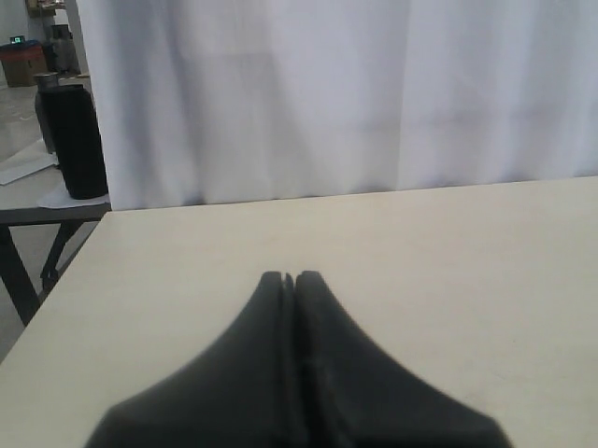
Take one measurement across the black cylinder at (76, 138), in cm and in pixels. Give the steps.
Actual span ~ 18.3 cm
Opposite edges: (62, 86), (93, 197)
Apparent span = sqrt((93 - 62)**2 + (197 - 86)**2) = 115 px
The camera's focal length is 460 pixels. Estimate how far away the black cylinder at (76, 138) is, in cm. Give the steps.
Distance = focal length * actual span / apparent span = 460 * 18.3 / 115 = 73.2 cm
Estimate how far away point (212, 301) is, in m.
0.48
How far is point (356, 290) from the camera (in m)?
0.48
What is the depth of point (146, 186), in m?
0.69
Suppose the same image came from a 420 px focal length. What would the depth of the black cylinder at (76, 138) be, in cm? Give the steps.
Distance = focal length * actual span / apparent span = 420 * 18.3 / 115 = 66.8 cm
